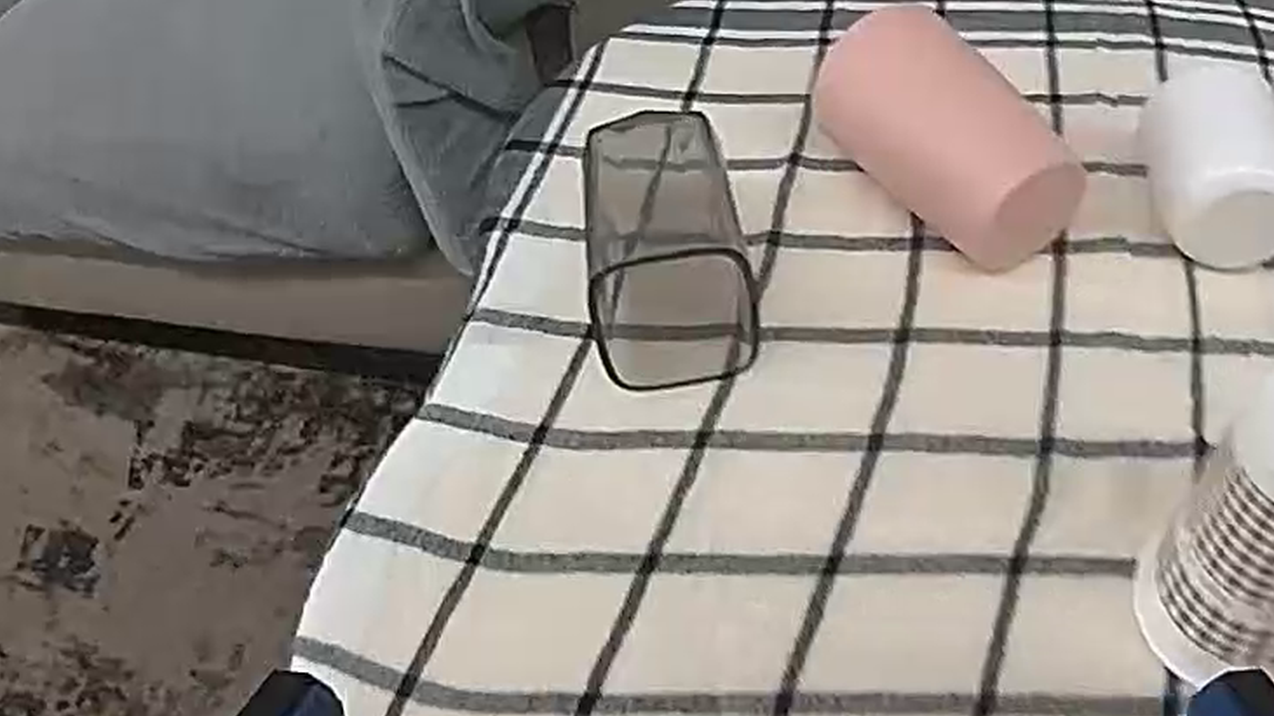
### Is the pink cup @ (928,117) under 3 centimeters wide?
A: Yes B: No
B

### Is the pink cup @ (928,117) to the right of the white cup @ (1227,164) or to the left of it, in the image?
A: left B: right
A

### If the gripper picked up the paper cup @ (1246,582), would it bring it closer to the camera or farther from the camera to place it at the pink cup @ (928,117)?
A: farther B: closer
A

### If the robot picked up the paper cup @ (1246,582), which horizontal direction would it need to carry it to reach the pink cup @ (928,117)?
A: right B: left
B

### Which way in the image, up or down, should the robot move the paper cup @ (1246,582) to put it at the pink cup @ (928,117)?
A: up B: down
A

